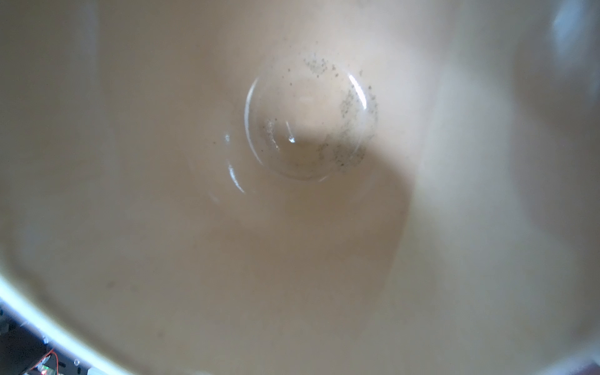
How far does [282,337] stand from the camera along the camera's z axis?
0.070m

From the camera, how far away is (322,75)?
0.305 feet

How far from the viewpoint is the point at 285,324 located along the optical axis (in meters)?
0.075

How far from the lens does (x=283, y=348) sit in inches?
2.61

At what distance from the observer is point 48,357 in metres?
0.342

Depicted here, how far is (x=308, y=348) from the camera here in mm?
67

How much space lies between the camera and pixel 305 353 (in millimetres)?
65

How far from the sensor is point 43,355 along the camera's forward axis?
0.339m
